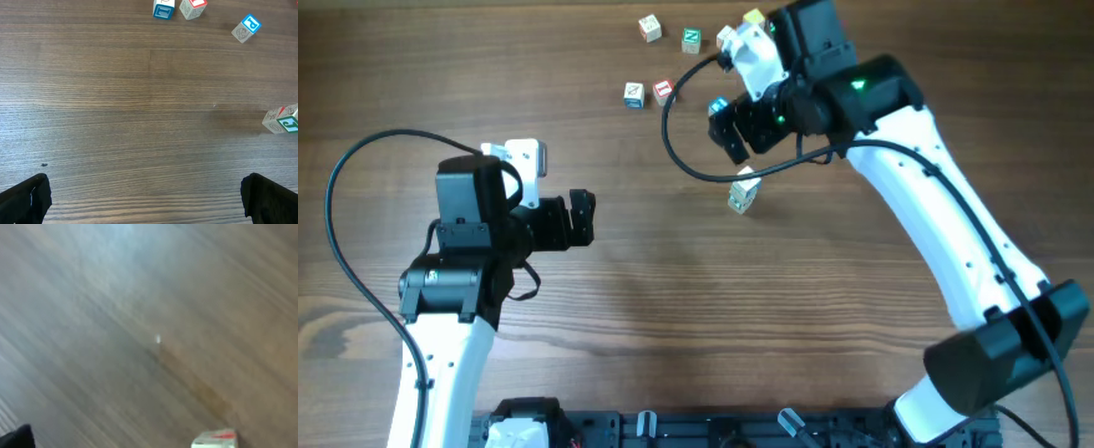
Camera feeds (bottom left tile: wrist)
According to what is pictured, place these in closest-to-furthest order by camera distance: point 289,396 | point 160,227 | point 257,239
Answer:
1. point 289,396
2. point 257,239
3. point 160,227

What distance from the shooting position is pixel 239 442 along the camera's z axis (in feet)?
1.040

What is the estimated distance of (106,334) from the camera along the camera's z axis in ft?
1.170

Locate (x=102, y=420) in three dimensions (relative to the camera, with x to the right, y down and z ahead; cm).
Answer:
(-3.7, 7.2, 34.8)

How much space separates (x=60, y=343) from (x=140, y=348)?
74 mm

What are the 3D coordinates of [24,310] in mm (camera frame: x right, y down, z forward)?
(-113, -24, 379)

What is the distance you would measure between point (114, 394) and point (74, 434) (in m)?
0.048

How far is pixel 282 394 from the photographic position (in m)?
0.312

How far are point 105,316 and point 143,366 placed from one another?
0.188 ft

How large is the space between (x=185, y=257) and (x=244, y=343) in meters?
0.095

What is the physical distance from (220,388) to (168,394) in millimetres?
45

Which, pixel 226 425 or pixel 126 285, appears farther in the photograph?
pixel 126 285

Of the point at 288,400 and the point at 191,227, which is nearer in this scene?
the point at 288,400

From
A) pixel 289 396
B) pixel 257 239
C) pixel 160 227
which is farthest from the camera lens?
pixel 160 227

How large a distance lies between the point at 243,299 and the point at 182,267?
0.064 metres

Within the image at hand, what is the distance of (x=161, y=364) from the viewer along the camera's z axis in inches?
13.42

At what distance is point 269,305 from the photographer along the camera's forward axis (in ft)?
1.059

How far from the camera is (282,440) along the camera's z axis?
1.012ft

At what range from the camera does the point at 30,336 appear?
374mm

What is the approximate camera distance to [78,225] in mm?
376

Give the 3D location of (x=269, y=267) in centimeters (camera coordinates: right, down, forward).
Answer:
(10.7, -6.1, 32.6)

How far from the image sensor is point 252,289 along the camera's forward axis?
0.328 metres

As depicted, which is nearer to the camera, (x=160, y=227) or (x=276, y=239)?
(x=276, y=239)
